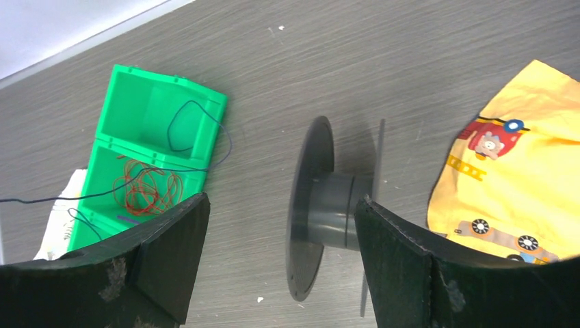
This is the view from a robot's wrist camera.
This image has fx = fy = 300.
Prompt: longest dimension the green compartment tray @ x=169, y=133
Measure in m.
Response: 0.187m.

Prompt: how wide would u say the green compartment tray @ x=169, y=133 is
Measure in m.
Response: 0.119m.

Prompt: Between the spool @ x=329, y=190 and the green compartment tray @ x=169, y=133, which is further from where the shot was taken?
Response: The green compartment tray.

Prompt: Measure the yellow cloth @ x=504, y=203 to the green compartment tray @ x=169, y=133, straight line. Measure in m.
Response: 0.495m.

